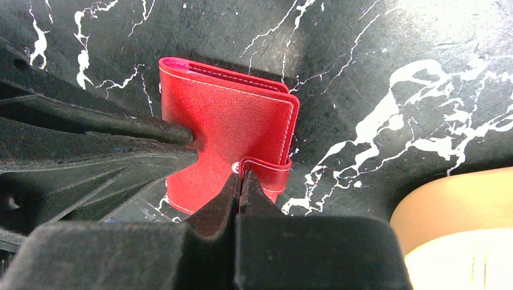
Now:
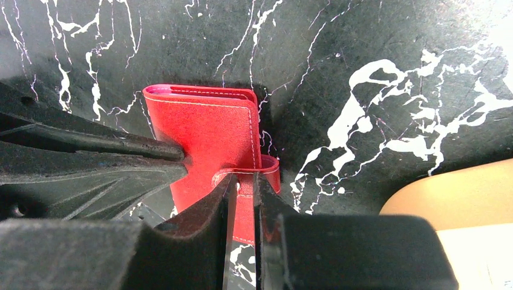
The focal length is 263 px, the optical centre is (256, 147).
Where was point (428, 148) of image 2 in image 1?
[453, 149]
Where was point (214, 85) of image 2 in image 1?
[239, 67]
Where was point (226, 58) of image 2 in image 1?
[258, 39]
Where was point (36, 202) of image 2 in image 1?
[32, 190]
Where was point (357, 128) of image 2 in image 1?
[388, 125]
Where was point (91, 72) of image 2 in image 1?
[79, 35]
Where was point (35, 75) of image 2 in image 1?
out of view
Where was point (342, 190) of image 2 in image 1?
[358, 183]
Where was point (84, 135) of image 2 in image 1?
[94, 113]
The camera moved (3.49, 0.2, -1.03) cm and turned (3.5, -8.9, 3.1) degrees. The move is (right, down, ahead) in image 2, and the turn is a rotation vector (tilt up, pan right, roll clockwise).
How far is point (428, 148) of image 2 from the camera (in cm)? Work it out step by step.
Match in image 1: (453, 149)
Lens distortion: small
Corrected for the turn = (453, 149) rotated by (-3.5, 8.9, -3.1) degrees = (526, 153)
Disparity in x = 526 - 428 = 98 px
Pixels from centre = 526 - 256 = 270 px
Depth = (focal length * move right - pixels from centre * move ahead) / disparity = (263 * 3.49 - 270 * (-1.03)) / 98 = (917.87 - (-278.1)) / 98 = 1195.97 / 98 = 12.2 cm
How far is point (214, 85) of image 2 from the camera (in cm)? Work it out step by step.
Match in image 1: (239, 67)
Lens distortion: small
Corrected for the turn = (239, 67) rotated by (-3.5, 8.9, -3.1) degrees = (276, 84)
Disparity in x = 276 - 214 = 62 px
Pixels from centre = 276 - 256 = 20 px
Depth = (focal length * move right - pixels from centre * move ahead) / disparity = (263 * 3.49 - 20 * (-1.03)) / 62 = (917.87 - (-20.6)) / 62 = 938.47 / 62 = 15.1 cm
